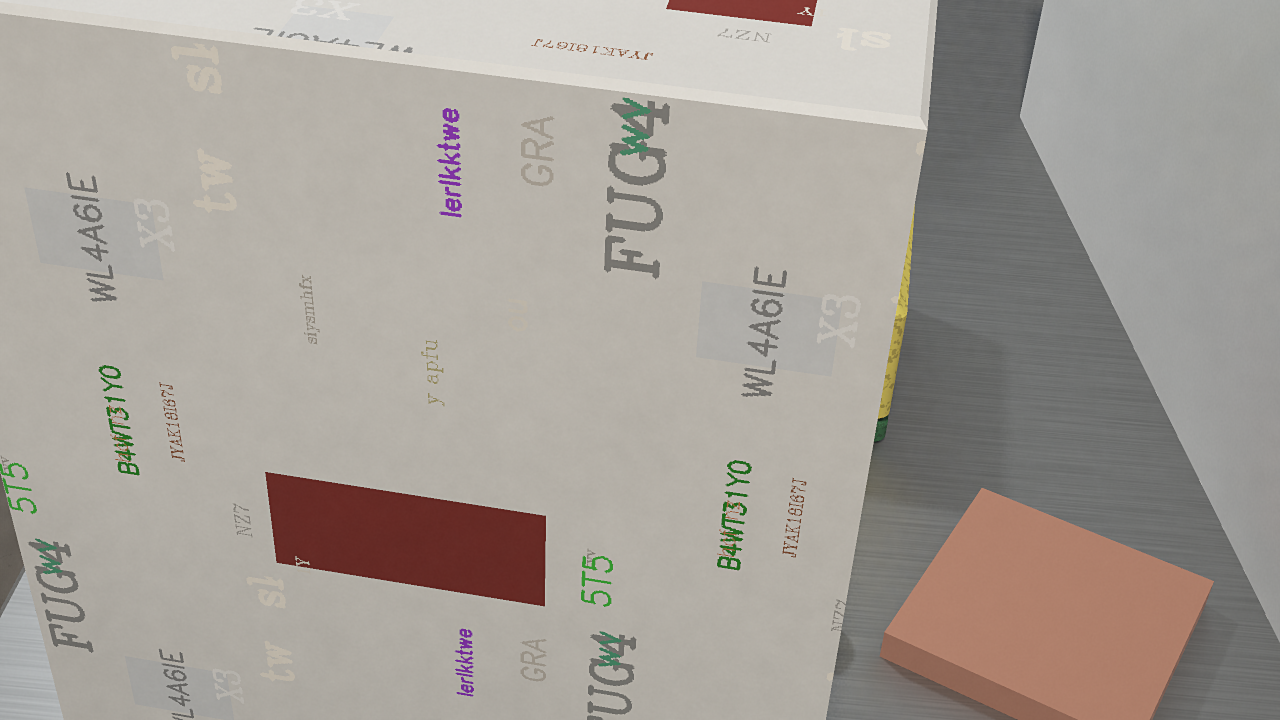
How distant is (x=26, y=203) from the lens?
17.0 centimetres

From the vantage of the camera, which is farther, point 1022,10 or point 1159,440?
point 1022,10

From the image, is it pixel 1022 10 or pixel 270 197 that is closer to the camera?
pixel 270 197

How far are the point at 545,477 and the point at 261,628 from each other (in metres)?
0.048

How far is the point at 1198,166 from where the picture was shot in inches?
14.74

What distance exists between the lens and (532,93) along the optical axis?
152 mm

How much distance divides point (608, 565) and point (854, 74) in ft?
0.212

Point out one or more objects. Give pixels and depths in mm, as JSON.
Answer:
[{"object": "tile", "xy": [1046, 618], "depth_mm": 328}]

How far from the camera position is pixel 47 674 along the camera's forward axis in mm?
314

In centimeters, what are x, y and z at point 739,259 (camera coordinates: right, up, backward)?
(1.0, 1.0, -15.9)

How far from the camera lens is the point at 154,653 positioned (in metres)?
0.211

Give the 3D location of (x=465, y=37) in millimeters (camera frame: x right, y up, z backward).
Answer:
(-17, 31, -155)

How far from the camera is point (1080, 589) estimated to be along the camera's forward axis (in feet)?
1.098

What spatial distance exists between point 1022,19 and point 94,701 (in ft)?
1.413

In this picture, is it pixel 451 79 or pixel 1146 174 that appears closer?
pixel 451 79

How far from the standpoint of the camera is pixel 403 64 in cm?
15.2

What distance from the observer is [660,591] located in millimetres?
188

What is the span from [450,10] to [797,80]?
0.115ft
